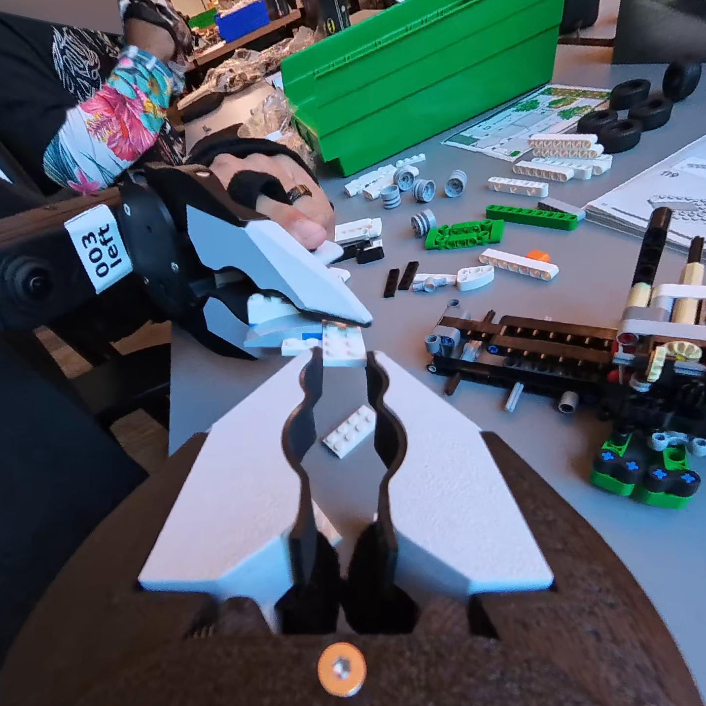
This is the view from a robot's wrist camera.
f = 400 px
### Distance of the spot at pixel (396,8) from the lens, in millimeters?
578 mm

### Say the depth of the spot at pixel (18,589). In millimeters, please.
192 mm

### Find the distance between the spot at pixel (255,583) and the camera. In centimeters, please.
6 cm

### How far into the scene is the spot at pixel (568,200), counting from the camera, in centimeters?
32 cm

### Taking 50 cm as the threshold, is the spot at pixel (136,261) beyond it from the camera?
no

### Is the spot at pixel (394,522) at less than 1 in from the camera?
no

